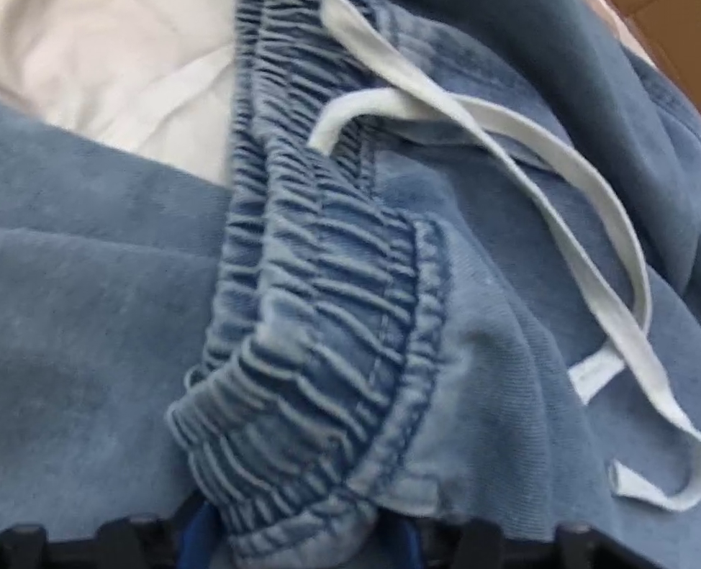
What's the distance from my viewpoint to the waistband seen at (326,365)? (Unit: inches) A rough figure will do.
4 inches

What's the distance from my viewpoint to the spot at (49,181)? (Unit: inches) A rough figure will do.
5 inches

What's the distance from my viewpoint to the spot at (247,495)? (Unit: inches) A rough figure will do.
4 inches

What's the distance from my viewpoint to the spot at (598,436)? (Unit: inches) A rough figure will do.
7 inches

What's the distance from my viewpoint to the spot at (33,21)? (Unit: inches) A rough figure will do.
5 inches

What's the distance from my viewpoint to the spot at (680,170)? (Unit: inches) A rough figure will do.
8 inches

